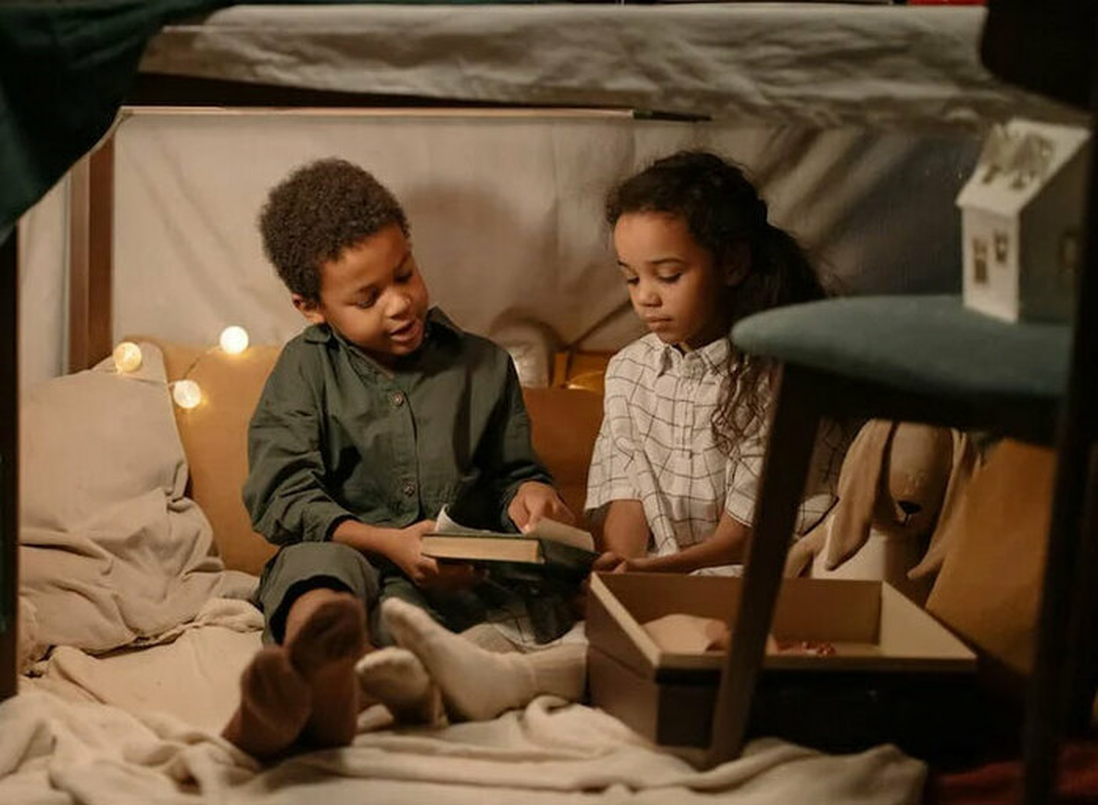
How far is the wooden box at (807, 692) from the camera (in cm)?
146.5
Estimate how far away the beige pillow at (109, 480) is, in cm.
200.8
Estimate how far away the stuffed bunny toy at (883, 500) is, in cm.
178.4
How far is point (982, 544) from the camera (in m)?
1.627
